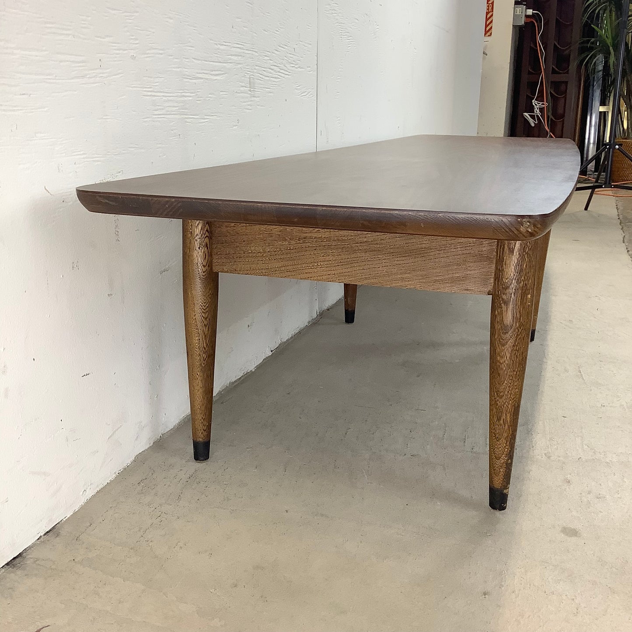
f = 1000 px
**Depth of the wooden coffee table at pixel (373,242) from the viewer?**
112.0 cm

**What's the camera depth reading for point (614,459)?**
133.1 cm

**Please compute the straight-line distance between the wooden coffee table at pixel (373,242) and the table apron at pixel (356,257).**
2.7 cm

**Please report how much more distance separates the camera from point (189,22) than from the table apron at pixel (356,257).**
18.6 cm

